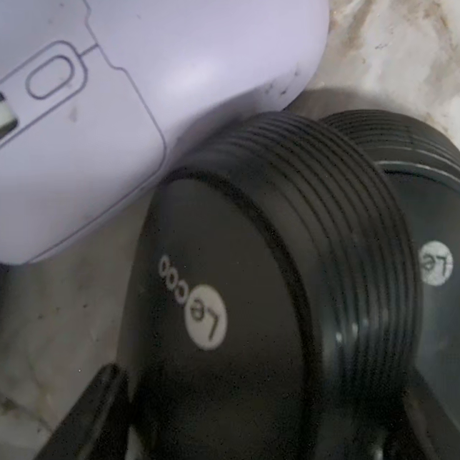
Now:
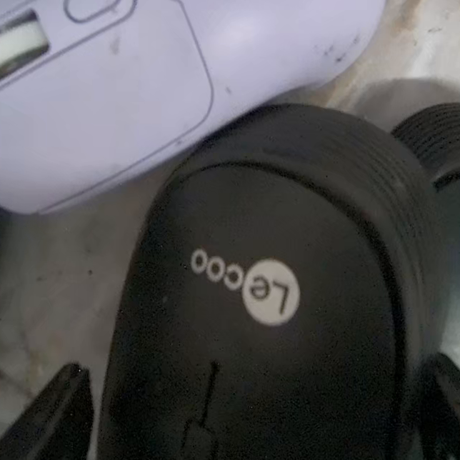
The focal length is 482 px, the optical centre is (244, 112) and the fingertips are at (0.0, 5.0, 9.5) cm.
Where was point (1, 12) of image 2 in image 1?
out of view
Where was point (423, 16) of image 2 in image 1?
[369, 35]
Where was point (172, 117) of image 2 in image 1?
[130, 169]
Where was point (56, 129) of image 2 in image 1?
[31, 190]
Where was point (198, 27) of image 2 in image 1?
[143, 89]
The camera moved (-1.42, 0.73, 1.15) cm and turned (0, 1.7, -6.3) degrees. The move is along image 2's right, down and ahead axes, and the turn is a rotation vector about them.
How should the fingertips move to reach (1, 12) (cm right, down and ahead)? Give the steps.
In image 1: out of view, so can't triangulate
Estimated depth ≈ 8.2 cm
Right of the camera = (x - centre x) * depth / focal length = (1 - 244) * 8.2 / 482 = -4.1 cm
Down from the camera = (y - centre y) * depth / focal length = (12 - 112) * 8.2 / 482 = -1.7 cm
Offset = (right, down, depth) - fingertips = (-4.1, -1.7, 8.2) - (0.0, 5.0, 9.5) = (-4.1, -6.7, -1.3) cm
If I closed now, would that point be between the fingertips? no
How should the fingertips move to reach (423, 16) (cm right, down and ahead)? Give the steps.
In image 1: (369, 35)
Lens distortion: small
With the camera's turn undone = (369, 35) rotated by (0, -1.7, 6.3) degrees = (361, 49)
Parallax in x = 361 - 423 = -62 px
Pixels from centre = 361 - 244 = 117 px
Depth = (focal length * move right - pixels from centre * move ahead) / parallax = (482 * (-1.42) - 117 * 1.15) / (-62) = (-684.44 - 134.55) / (-62) = -818.99 / (-62) = 13.2 cm
Right of the camera = (x - centre x) * depth / focal length = (423 - 244) * 13.2 / 482 = 4.9 cm
Down from the camera = (y - centre y) * depth / focal length = (16 - 112) * 13.2 / 482 = -2.6 cm
Offset = (right, down, depth) - fingertips = (4.9, -2.6, 13.2) - (0.0, 5.0, 9.5) = (4.9, -7.6, 3.7) cm
If I closed now, would that point be between the fingertips? no
